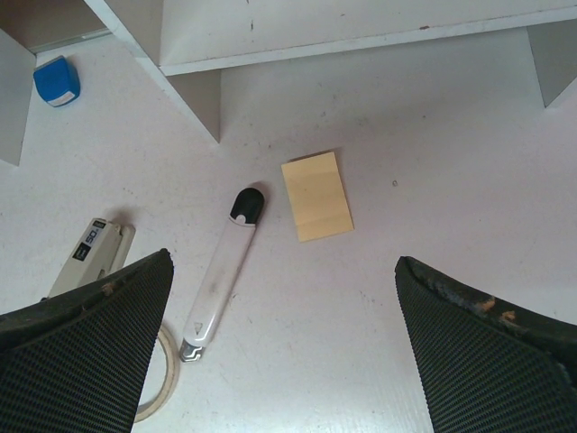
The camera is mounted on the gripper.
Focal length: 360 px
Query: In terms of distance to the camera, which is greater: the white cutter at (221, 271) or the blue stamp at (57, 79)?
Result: the blue stamp
